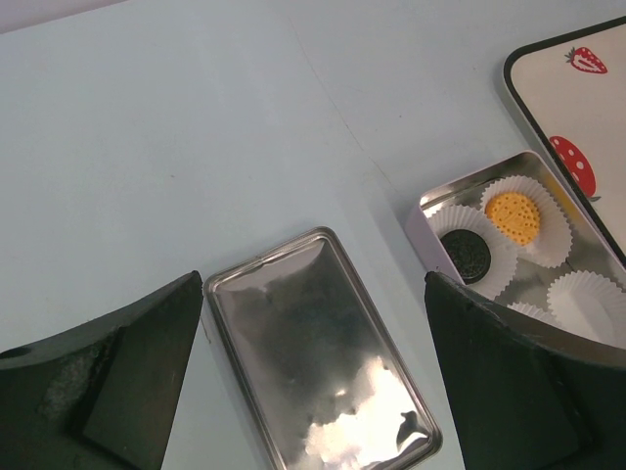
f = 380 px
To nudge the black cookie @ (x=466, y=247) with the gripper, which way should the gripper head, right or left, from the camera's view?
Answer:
right
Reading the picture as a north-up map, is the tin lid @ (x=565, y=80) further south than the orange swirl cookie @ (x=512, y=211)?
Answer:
no
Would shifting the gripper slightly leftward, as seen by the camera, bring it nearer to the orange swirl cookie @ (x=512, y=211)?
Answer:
no
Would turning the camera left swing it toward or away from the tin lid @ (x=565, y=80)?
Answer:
away from
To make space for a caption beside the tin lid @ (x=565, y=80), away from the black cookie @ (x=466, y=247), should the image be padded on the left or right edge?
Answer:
right
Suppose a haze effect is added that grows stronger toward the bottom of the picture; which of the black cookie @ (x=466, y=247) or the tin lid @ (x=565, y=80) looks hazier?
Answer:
the black cookie
